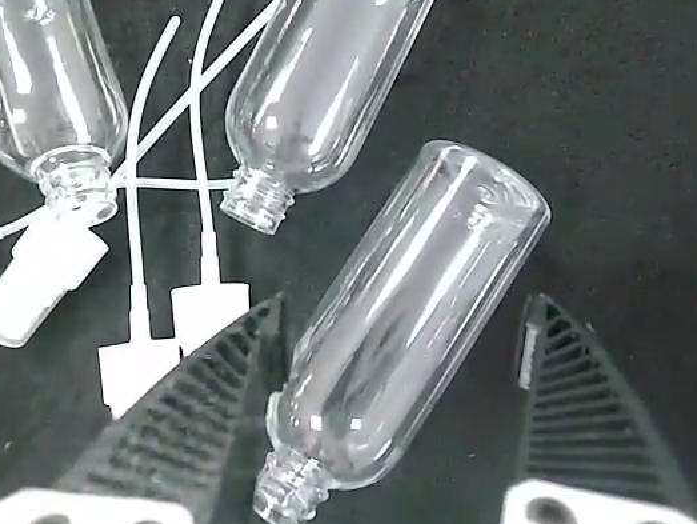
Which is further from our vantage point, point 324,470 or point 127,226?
point 127,226

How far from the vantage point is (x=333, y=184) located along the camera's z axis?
19.6 centimetres

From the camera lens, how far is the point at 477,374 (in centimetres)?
18.4

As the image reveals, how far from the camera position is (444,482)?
0.179m

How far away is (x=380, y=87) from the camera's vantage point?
0.593 ft

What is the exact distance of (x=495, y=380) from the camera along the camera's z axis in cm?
18.3

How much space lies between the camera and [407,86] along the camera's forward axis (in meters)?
0.200

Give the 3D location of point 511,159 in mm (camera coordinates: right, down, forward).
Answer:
(52, -33, 194)

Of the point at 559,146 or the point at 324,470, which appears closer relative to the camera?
the point at 324,470

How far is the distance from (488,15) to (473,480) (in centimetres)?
14.9

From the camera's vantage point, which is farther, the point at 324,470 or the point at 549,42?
the point at 549,42

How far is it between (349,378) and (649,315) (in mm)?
95

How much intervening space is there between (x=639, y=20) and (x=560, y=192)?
66 millimetres

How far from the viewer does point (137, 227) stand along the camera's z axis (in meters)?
0.195

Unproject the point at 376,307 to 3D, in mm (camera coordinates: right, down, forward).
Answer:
(7, 12, 158)

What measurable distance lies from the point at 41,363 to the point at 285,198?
0.093m

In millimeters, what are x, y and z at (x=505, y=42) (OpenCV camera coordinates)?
(53, -74, 201)

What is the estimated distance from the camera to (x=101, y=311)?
0.630ft

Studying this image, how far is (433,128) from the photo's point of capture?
0.197 m

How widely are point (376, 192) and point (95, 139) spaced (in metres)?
0.088

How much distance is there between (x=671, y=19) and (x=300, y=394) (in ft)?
0.563
